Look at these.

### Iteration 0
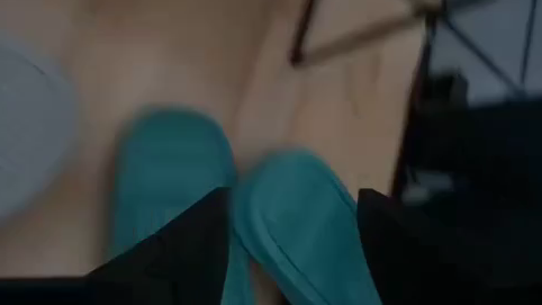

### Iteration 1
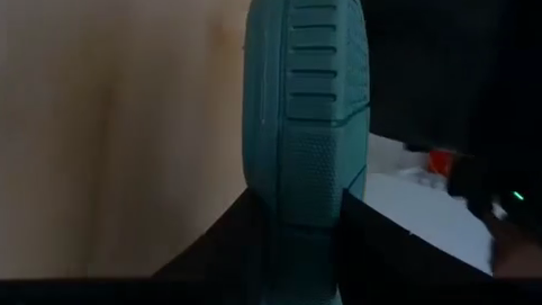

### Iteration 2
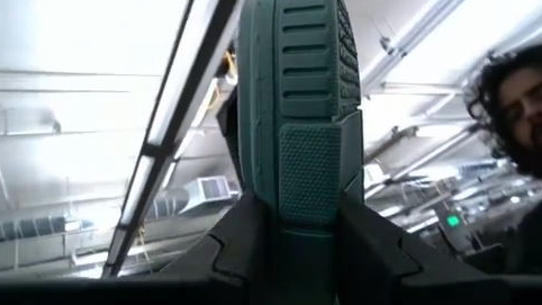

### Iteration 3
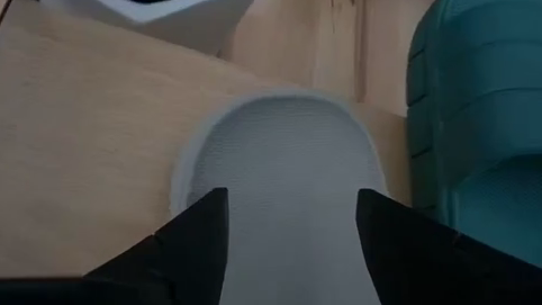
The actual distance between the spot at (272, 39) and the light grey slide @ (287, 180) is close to 23 centimetres.
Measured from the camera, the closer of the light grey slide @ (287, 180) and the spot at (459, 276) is the spot at (459, 276).
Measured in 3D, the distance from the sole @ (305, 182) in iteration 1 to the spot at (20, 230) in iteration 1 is 12 centimetres.
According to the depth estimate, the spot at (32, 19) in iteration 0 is 24 centimetres from the camera.
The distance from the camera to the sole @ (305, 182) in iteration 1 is 8 centimetres.
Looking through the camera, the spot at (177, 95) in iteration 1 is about 19 centimetres away.
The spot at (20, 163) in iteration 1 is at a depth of 13 centimetres.
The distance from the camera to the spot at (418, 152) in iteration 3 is 16 centimetres.
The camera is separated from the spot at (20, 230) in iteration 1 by 14 centimetres.
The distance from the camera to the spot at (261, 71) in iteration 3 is 33 centimetres.
